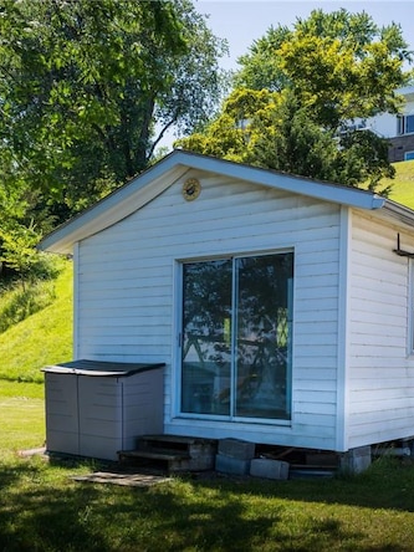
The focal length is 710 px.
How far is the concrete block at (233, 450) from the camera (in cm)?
758.8
